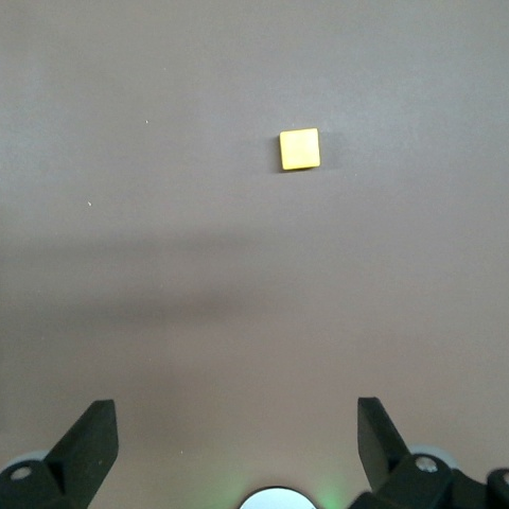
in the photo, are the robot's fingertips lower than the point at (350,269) Yes.
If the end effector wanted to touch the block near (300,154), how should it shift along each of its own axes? 6.4 cm to the right / 15.1 cm up / 41.4 cm forward.
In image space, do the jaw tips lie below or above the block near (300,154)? Below.
